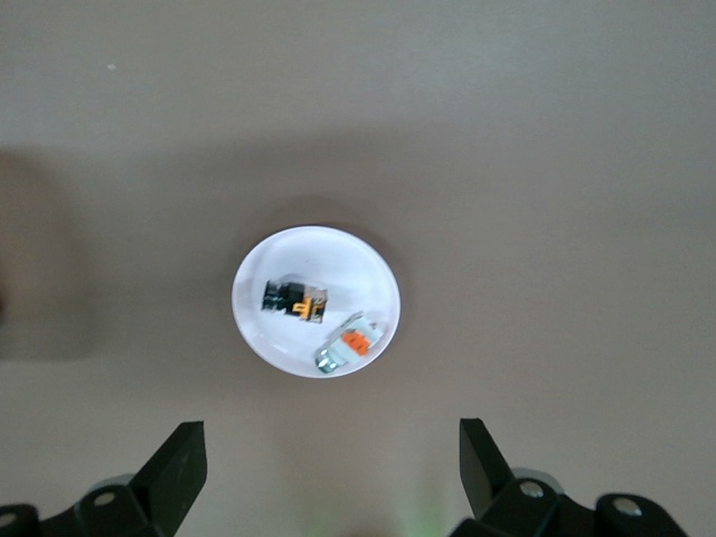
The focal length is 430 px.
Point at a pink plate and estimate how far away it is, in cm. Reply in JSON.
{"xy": [376, 280], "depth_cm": 48.0}
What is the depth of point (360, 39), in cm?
39.7
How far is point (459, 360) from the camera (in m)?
0.517
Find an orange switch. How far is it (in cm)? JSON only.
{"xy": [292, 300], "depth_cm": 45.8}
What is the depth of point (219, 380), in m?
0.542
